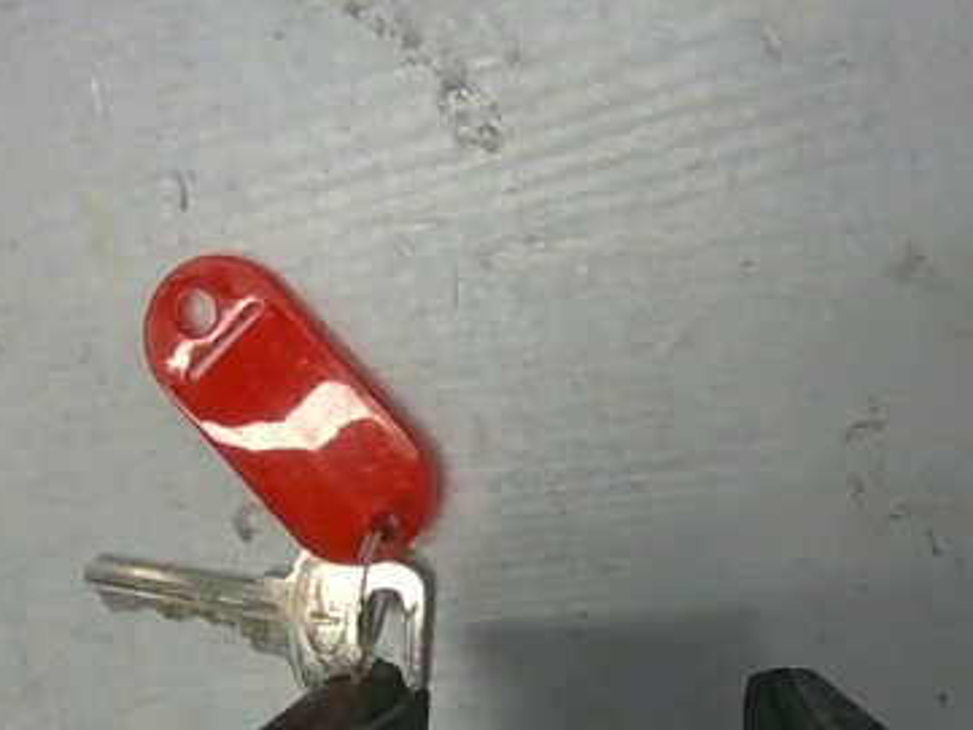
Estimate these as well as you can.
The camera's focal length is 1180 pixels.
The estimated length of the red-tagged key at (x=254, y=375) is 0.049 meters.
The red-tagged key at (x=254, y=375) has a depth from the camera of 0.159 meters.
